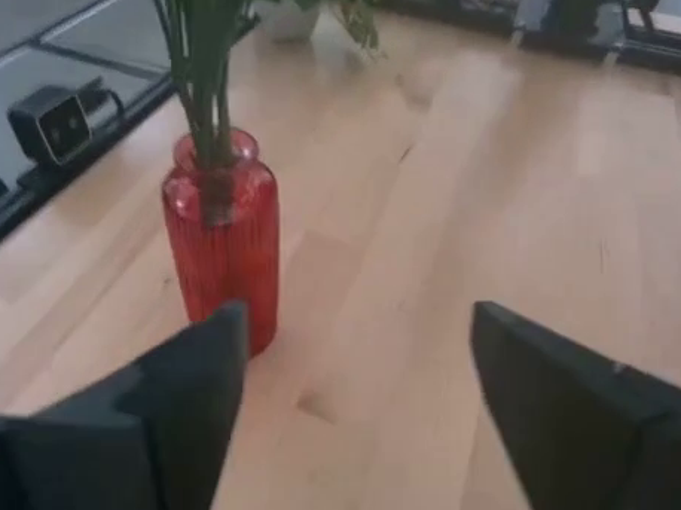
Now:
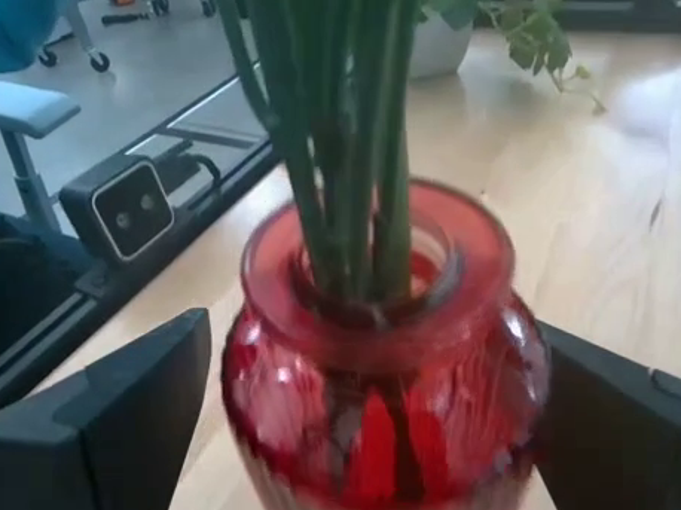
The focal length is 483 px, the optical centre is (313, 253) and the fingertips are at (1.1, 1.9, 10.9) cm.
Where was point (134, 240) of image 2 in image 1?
[62, 150]
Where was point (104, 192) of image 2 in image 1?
[45, 114]
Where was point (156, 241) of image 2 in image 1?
[82, 152]
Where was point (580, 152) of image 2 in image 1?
[381, 109]
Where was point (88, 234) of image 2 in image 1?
[30, 143]
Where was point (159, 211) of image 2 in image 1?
[81, 130]
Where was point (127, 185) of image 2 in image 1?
[60, 110]
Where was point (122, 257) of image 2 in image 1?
[57, 162]
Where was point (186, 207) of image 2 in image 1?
[98, 128]
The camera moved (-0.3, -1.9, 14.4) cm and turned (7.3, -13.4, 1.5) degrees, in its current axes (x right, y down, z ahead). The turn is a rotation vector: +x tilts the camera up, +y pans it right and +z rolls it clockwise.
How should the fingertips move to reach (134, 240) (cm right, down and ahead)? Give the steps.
Match in image 1: (62, 150)
Lens distortion: small
Corrected for the turn = (62, 150) rotated by (-7.3, 13.4, -1.5) degrees = (194, 224)
Parallax in x = 194 - 134 = 60 px
Pixels from centre = 194 - 313 = -119 px
Depth = (focal length × move right - pixels from centre × move ahead) / parallax = (483 × (-0.3) - (-119) × 14.4) / 60 = (-144.9 - (-1713.6)) / 60 = 1568.7 / 60 = 26.1 cm
Right of the camera = (x - centre x) × depth / focal length = (134 - 313) × 26.1 / 483 = -9.7 cm
Down from the camera = (y - centre y) × depth / focal length = (240 - 253) × 26.1 / 483 = -0.7 cm
Offset = (right, down, depth) - fingertips = (-9.7, -0.7, 26.1) - (1.1, 1.9, 10.9) = (-10.8, -2.6, 15.2) cm
Is that point where the fingertips would close? no
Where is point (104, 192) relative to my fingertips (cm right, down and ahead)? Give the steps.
Match in image 1: (45, 114)
Lens distortion: small
Corrected for the turn = (45, 114) rotated by (-7.3, 13.4, -1.5) degrees = (180, 193)
Parallax in x = 180 - 104 = 76 px
Pixels from centre = 180 - 313 = -133 px
Depth = (focal length × move right - pixels from centre × move ahead) / parallax = (483 × (-0.3) - (-133) × 14.4) / 76 = (-144.9 - (-1915.2)) / 76 = 1770.3 / 76 = 23.3 cm
Right of the camera = (x - centre x) × depth / focal length = (104 - 313) × 23.3 / 483 = -10.1 cm
Down from the camera = (y - centre y) × depth / focal length = (192 - 253) × 23.3 / 483 = -2.9 cm
Offset = (right, down, depth) - fingertips = (-10.1, -2.9, 23.3) - (1.1, 1.9, 10.9) = (-11.2, -4.8, 12.4) cm
Is that point where the fingertips would close? no
